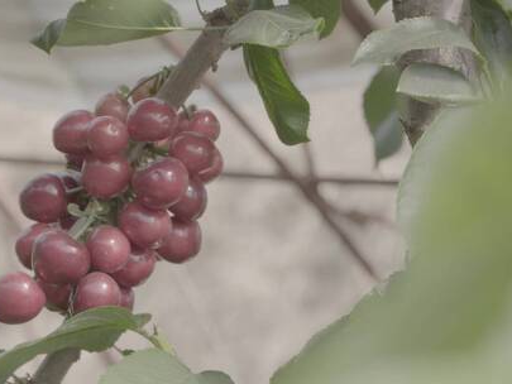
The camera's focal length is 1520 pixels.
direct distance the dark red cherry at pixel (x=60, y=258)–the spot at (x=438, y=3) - 198 mm
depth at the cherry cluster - 722 mm
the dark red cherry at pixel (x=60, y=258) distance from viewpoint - 670 mm
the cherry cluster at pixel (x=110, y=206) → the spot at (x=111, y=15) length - 90 mm
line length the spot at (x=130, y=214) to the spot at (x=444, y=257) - 375 mm
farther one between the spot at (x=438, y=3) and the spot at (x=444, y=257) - the spot at (x=438, y=3)
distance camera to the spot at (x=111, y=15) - 707 mm
